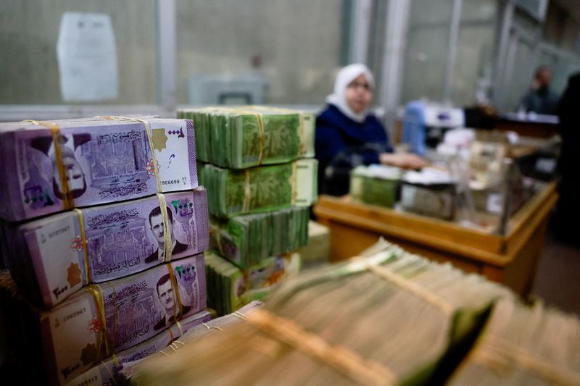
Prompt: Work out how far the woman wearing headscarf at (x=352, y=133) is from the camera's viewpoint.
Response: 227.6 cm.

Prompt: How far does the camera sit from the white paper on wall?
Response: 179.0 cm.

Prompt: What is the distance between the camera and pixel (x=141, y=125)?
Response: 75.3 cm.

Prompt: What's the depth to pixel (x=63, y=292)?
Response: 70.8 cm.

